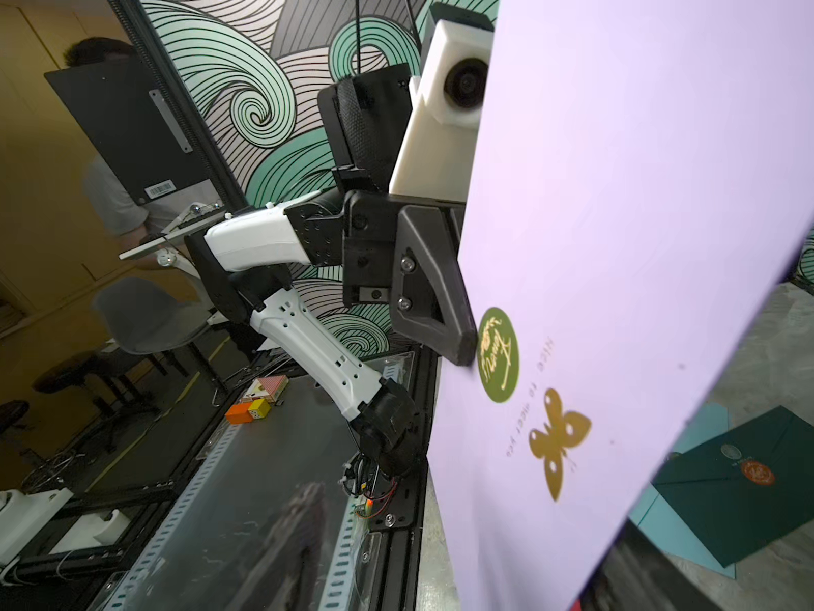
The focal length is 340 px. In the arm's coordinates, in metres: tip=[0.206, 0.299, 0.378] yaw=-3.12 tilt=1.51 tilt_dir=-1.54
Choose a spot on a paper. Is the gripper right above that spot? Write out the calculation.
Paper: pixel (675, 121)
Where the gripper would land: (480, 579)
Offset right in the image: about 0.057 m
Offset up in the image: about -0.003 m
Image right, in the arm's axes = (cos(yaw), sin(yaw)) = (cos(-3.12), sin(-3.12)) = (-1.000, -0.022)
Image up, in the arm's axes = (-sin(yaw), cos(yaw)) = (0.022, -1.000)
Move = offset right * image right + offset up * image up = 0.057 * (-1.000, -0.022) + (-0.003) * (0.022, -1.000) = (-0.057, 0.002) m
Target = tip + move = (0.206, 0.299) + (-0.057, 0.002) = (0.149, 0.301) m
Length of the move = sqrt((-0.057)^2 + 0.002^2) = 0.057 m
Lined up (within 0.02 m)? 0.057 >= 0.02, so no
